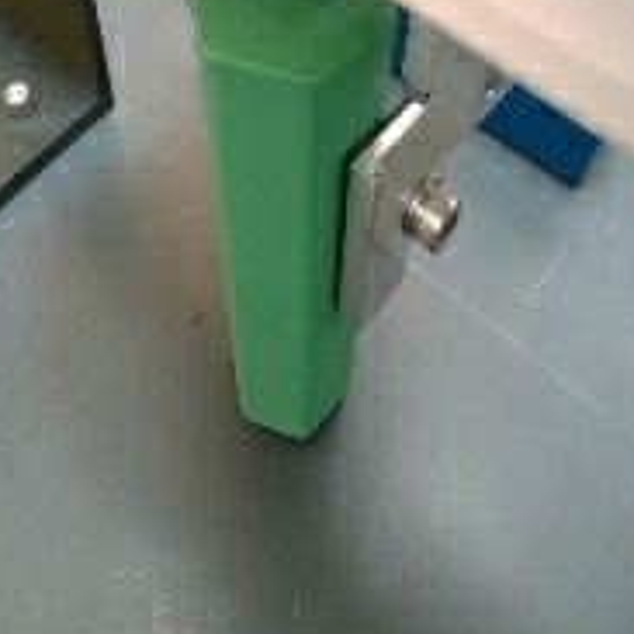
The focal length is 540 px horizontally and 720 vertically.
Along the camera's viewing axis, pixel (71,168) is 21.8 centimeters out.
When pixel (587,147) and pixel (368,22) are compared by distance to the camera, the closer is pixel (368,22).
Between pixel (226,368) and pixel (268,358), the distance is 3.6 centimeters.
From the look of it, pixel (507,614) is 15.8 centimeters from the camera.
